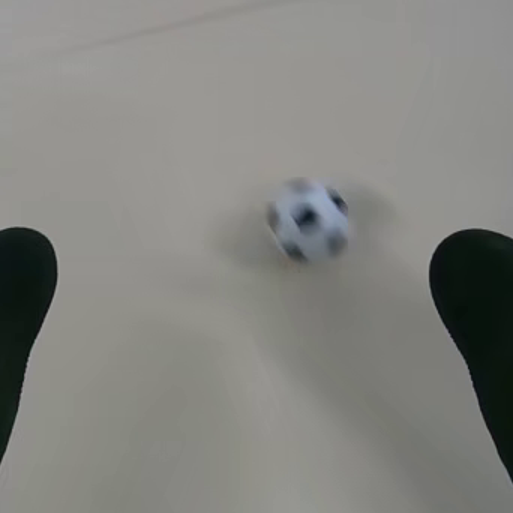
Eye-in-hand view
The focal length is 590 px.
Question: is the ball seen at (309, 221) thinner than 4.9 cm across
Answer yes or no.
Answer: yes

